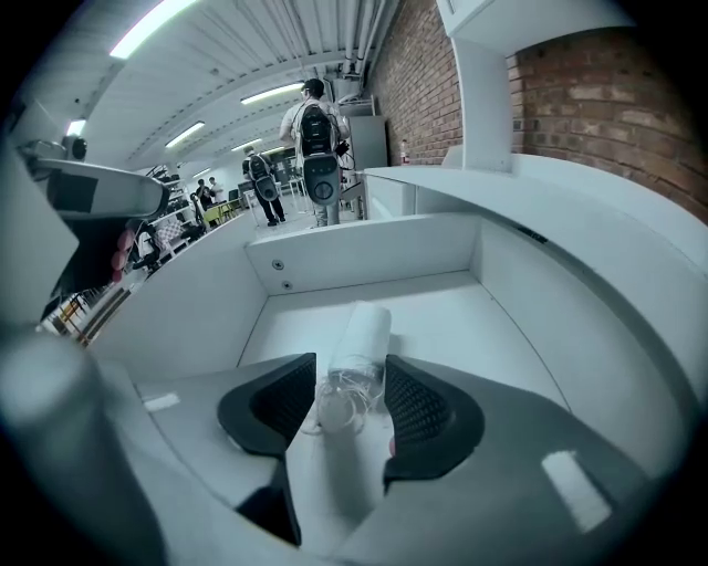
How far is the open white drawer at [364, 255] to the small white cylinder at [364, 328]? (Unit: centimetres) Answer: 9.5cm
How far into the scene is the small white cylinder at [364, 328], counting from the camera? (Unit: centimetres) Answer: 11.6cm
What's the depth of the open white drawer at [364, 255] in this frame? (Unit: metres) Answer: 0.188m
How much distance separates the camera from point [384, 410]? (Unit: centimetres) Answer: 9.8cm
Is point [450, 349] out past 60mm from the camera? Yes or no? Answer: Yes
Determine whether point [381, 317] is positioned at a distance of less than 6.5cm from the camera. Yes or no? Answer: No
